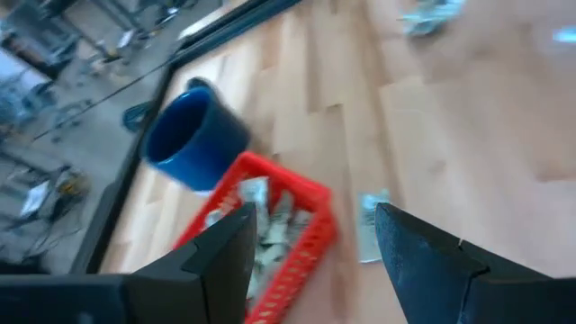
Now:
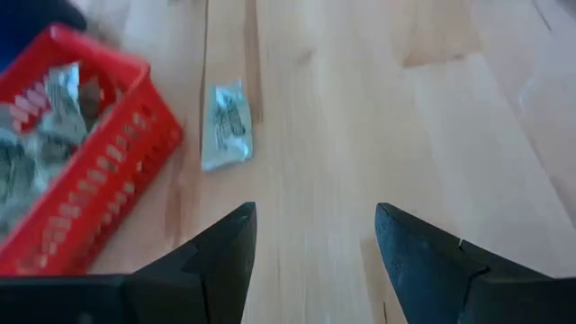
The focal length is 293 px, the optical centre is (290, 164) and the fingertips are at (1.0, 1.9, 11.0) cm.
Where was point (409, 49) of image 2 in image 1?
[544, 164]
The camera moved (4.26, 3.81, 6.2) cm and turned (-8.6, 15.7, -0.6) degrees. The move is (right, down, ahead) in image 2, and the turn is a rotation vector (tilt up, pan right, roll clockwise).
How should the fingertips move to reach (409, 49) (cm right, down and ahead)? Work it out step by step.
Match in image 1: (544, 164)
Lens distortion: small
Corrected for the turn = (544, 164) rotated by (8.6, -15.7, 0.6) degrees = (430, 125)
Parallax in y = 125 - 49 = 76 px
Pixels from centre = 125 - 164 = -39 px
Depth = (focal length · move down - pixels from centre · move ahead) / parallax = (293 · 3.81 - (-39) · 6.2) / 76 = (1116.33 - (-241.8)) / 76 = 1358.13 / 76 = 17.9 cm
Right of the camera = (x - centre x) · depth / focal length = (409 - 290) · 17.9 / 293 = 7.3 cm
Down from the camera = (y - centre y) · depth / focal length = (49 - 164) · 17.9 / 293 = -7.0 cm
From the fingertips = (right, down, depth) - fingertips = (7.3, -7.0, 17.9) - (1.0, 1.9, 11.0) = (6.3, -8.9, 6.9) cm
Would closing now pinch that exact spot? no
